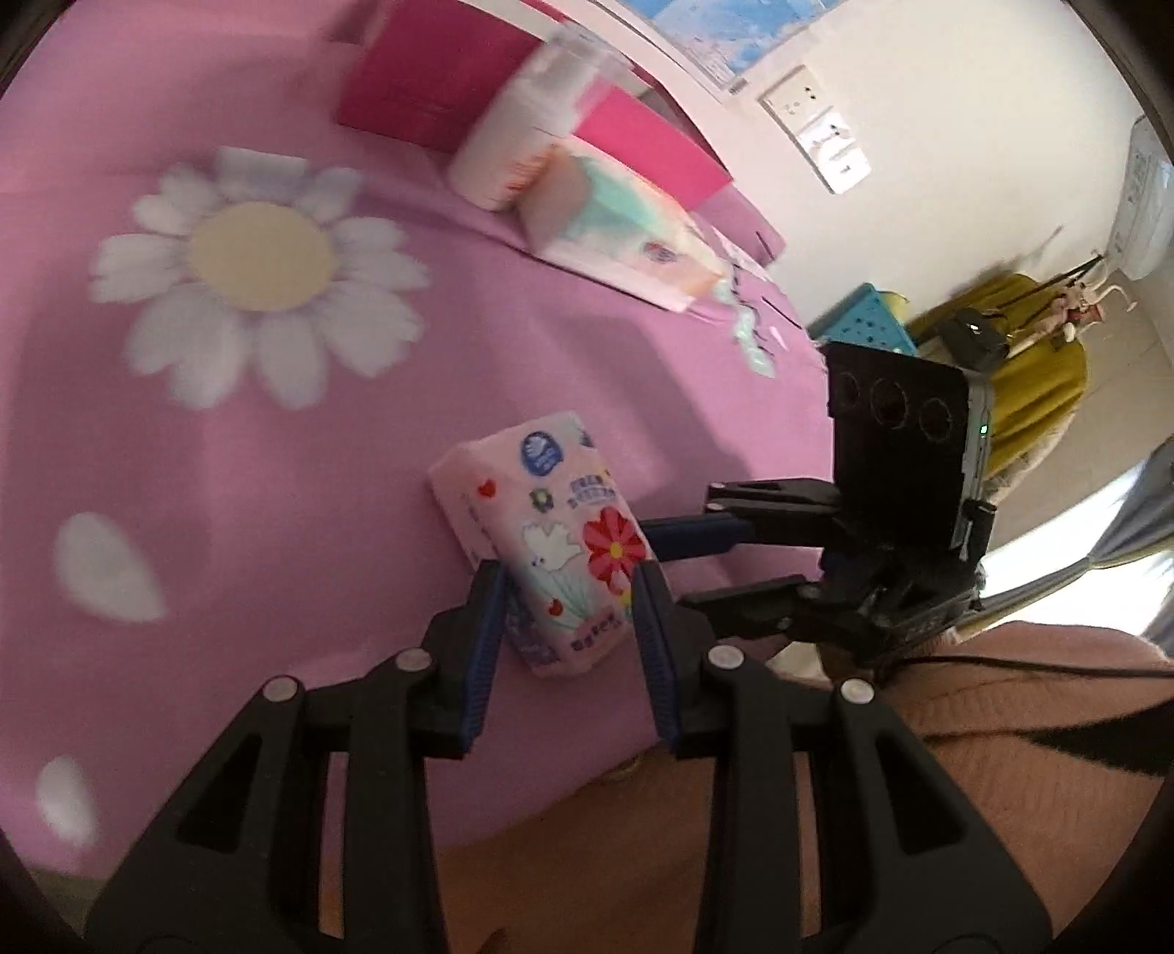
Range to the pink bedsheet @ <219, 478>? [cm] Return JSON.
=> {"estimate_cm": 9.0}
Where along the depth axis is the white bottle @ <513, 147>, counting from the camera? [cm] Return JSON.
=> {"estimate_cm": 18.6}
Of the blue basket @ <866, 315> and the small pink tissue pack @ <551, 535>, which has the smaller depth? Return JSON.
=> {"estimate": "small pink tissue pack"}
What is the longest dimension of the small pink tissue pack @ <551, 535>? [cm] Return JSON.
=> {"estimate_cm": 6.7}
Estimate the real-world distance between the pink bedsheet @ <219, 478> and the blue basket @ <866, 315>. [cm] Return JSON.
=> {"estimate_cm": 108.3}
